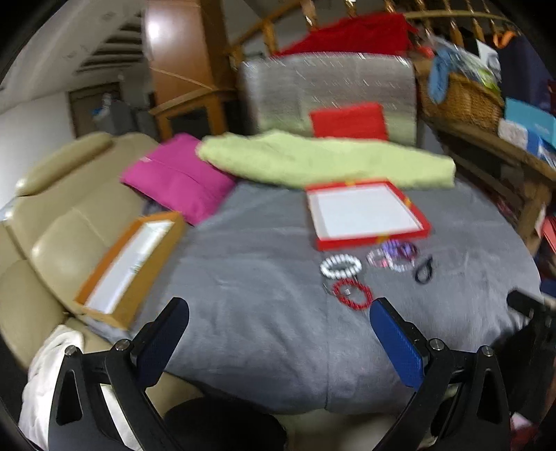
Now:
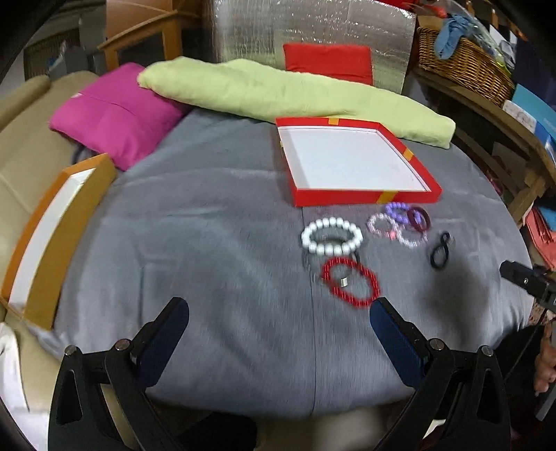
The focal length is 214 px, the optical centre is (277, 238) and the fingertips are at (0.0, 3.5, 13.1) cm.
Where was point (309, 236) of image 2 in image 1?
[325, 266]
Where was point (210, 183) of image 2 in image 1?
[262, 238]
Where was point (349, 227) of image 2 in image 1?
[352, 260]
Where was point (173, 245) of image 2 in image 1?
[239, 275]
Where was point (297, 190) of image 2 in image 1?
[319, 239]
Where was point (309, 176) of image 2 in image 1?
[329, 229]
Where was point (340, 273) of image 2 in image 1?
[346, 289]
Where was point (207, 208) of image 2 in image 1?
[262, 253]
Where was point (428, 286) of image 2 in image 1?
[412, 296]
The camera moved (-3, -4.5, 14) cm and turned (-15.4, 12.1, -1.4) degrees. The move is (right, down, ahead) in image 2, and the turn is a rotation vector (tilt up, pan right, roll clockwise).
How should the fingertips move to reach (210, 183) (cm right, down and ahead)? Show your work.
In image 1: (262, 238)
Lens distortion: small
With the camera's turn undone = (262, 238) rotated by (15.4, -12.1, 1.4) degrees = (214, 177)
Shift in y = 177 − 183 = -6 px, too small to triangulate
Depth by eye ≈ 31.0 cm
Right of the camera ≈ -10.4 cm
Down from the camera ≈ -8.4 cm
From the fingertips = (right, down, depth) − fingertips = (-10.4, -8.4, 31.0) − (0.0, 3.5, 13.1) = (-10.4, -11.9, 17.9) cm
Between the fingers? no
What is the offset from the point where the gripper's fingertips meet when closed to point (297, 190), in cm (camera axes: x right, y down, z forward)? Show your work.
In image 1: (319, 239)
Lens distortion: small
With the camera's turn undone = (319, 239) rotated by (15.4, -12.1, 1.4) degrees = (274, 181)
Shift in x = 274 − 297 = -23 px
Pixels from centre = 274 − 277 = -3 px
Depth = (focal length × move right − pixels from centre × move ahead) ÷ shift = (214 × (-3) − (-3) × 14) ÷ (-23) = (-642 − (-42)) ÷ (-23) = -600 ÷ (-23) = 26.1 cm
Right of the camera ≈ 2.4 cm
Down from the camera ≈ -6.0 cm
From the fingertips = (right, down, depth) − fingertips = (2.4, -6.0, 26.1) − (0.0, 3.5, 13.1) = (2.4, -9.5, 13.0) cm
Between the fingers? no
